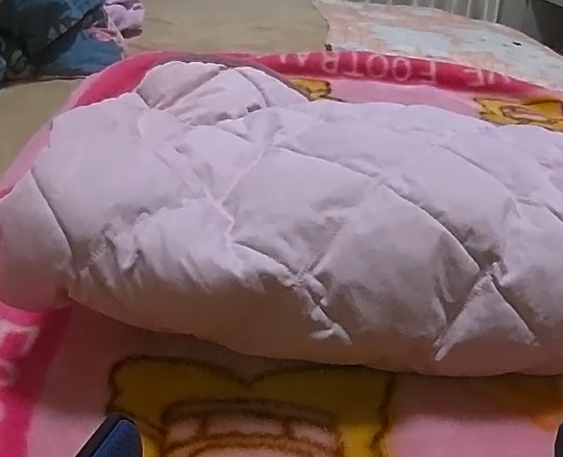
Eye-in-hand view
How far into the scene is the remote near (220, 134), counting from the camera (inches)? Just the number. no remote in view
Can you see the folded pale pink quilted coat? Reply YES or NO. YES
